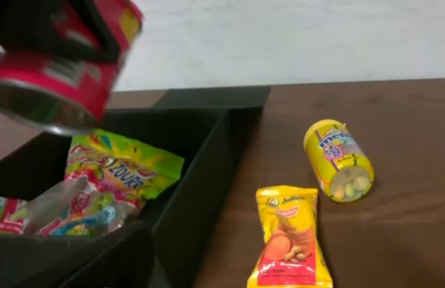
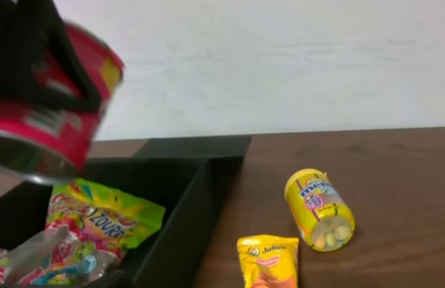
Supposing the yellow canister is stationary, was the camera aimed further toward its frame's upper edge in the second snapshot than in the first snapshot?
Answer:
yes
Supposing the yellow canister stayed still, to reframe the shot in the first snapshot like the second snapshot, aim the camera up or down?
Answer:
up
